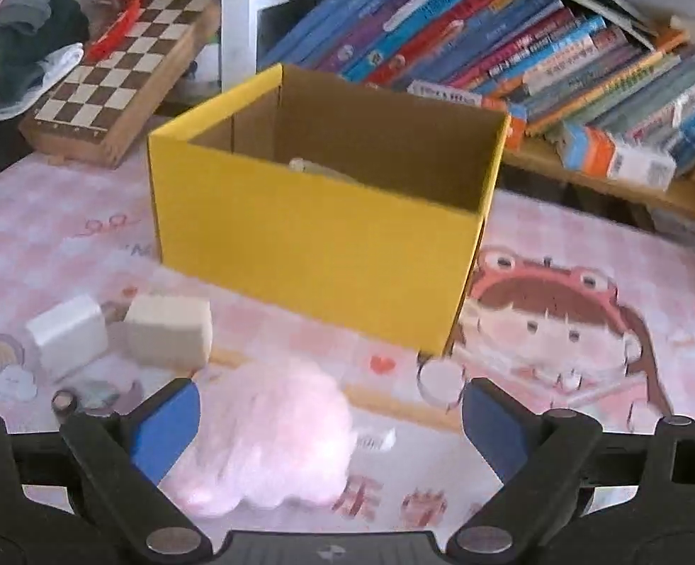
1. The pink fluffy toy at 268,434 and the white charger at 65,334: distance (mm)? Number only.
162
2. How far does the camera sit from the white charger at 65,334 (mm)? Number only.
301
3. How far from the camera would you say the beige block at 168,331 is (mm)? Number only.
321
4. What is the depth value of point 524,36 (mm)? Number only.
557
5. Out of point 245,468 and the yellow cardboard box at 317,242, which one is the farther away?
yellow cardboard box at 317,242
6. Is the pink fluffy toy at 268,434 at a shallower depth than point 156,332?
yes
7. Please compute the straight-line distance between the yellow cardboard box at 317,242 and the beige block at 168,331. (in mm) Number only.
112
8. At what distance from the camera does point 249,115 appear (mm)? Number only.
475
